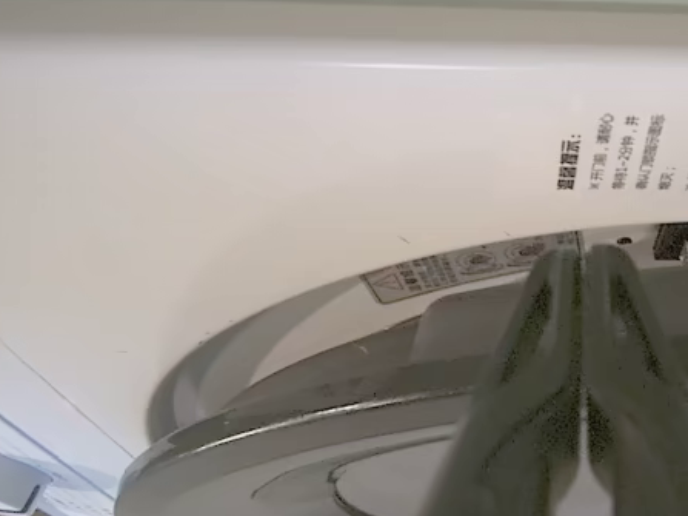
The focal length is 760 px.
is the spot at (83, 168) closer than 43 centimetres to the camera
A) Yes B) No
A
I'm wondering how far the spot at (611, 160) is from the spot at (273, 265).
A) 10 centimetres B) 6 centimetres C) 17 centimetres
A
Measure how far the spot at (97, 264) and the spot at (39, 233) are from each other. I need it in centimetres. Roughly is fine.
2 centimetres.
Is the spot at (611, 160) nearer to the camera than the spot at (268, 441), or the other way round?
A) the spot at (268, 441) B) the spot at (611, 160)
B
